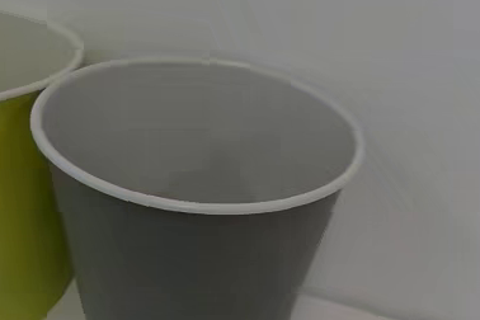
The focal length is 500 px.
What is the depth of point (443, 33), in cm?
35.9
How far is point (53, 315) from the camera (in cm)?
46.1
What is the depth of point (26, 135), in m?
0.329
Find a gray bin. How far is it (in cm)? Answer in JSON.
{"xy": [196, 238], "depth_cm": 25.3}
